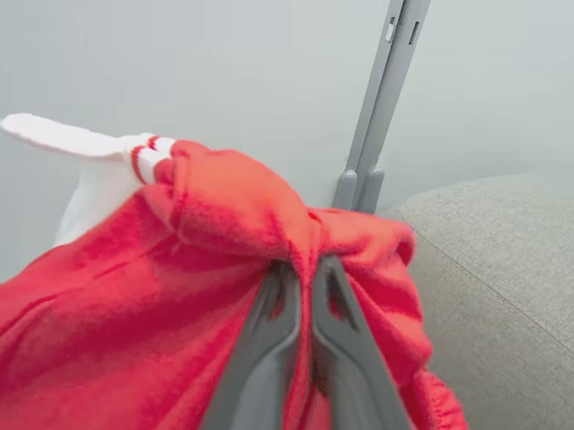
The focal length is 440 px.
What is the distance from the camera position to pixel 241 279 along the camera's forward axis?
10.3 centimetres

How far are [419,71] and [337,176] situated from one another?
225 millimetres

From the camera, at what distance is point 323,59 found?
2.136ft

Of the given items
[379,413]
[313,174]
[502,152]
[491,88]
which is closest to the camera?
[379,413]

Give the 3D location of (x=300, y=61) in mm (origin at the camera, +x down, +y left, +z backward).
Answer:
(-217, -19, -632)

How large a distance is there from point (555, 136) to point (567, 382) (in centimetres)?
94.5

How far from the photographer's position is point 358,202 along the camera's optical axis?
861 millimetres

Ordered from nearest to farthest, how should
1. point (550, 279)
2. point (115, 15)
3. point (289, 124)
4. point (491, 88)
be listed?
point (550, 279) < point (115, 15) < point (289, 124) < point (491, 88)

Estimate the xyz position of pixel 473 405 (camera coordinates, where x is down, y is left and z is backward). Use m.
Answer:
(0.179, -0.176, -0.400)

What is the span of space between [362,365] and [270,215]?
4.1cm

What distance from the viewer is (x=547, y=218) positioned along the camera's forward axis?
19.60 inches

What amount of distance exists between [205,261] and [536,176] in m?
0.65

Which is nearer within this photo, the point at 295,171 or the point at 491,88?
the point at 295,171

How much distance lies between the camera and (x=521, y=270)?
1.394ft

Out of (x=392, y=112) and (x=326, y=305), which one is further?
(x=392, y=112)

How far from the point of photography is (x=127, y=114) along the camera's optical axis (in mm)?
540

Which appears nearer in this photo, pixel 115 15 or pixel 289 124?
pixel 115 15

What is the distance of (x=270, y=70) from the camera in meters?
0.61

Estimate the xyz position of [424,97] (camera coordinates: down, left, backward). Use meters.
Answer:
(-0.214, -0.251, -0.808)

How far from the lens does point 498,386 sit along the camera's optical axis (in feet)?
1.25

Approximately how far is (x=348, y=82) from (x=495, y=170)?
55.7cm

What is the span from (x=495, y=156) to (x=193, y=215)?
106.3 centimetres

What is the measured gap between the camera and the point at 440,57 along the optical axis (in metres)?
0.77
